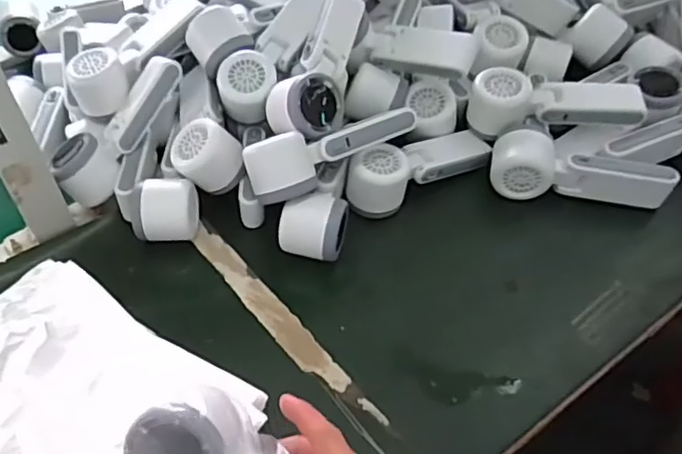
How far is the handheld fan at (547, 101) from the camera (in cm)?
62.3
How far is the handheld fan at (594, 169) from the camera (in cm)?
60.9
